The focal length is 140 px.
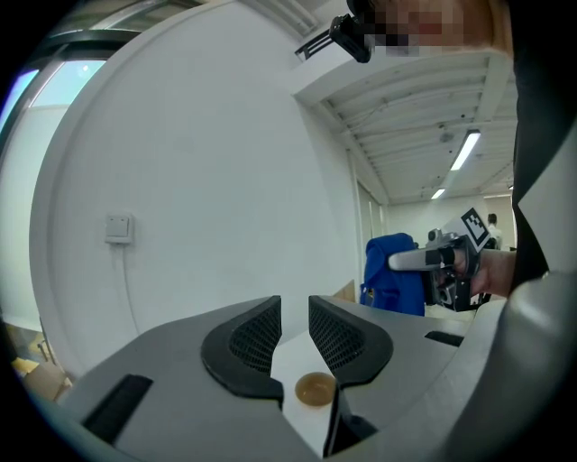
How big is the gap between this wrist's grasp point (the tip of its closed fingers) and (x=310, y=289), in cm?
83.7

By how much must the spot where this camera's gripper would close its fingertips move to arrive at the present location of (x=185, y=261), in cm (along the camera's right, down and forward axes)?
(-36.3, 5.3, 27.4)

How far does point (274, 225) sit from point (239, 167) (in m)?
0.318

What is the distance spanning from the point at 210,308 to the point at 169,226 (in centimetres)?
32.5

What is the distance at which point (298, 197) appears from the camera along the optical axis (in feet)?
2.737

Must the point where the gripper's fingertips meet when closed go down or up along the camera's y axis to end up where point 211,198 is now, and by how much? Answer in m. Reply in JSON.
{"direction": "up", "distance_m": 0.168}

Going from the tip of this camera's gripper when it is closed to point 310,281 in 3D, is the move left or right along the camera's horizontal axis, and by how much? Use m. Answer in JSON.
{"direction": "right", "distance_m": 0.120}

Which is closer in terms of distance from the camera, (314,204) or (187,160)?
(187,160)

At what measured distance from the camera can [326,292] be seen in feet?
3.312

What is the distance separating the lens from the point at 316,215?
97.0 cm

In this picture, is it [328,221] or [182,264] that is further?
[328,221]

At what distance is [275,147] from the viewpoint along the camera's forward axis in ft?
2.330

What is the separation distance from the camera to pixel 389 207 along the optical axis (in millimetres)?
4785

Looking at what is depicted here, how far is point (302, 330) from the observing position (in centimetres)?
77.3

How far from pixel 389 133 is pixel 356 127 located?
589mm

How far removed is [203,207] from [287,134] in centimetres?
71.1

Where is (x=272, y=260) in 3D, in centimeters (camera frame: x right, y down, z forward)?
(-9.1, 15.1, 65.4)

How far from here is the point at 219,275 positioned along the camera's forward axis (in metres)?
0.465

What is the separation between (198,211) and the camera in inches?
16.85

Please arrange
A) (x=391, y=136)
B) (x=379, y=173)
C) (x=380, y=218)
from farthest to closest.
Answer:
(x=380, y=218), (x=379, y=173), (x=391, y=136)

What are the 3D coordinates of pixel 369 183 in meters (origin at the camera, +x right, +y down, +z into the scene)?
(1.824, -1.076, 2.850)

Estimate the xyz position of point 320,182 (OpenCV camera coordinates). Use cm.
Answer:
(23.5, -37.8, 105.1)

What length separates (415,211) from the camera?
13.634 feet

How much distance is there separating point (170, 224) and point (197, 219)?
93 millimetres

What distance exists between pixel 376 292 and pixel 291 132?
1017 millimetres

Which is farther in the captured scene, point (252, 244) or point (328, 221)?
point (328, 221)

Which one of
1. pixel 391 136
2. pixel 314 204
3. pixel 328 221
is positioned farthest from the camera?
pixel 391 136
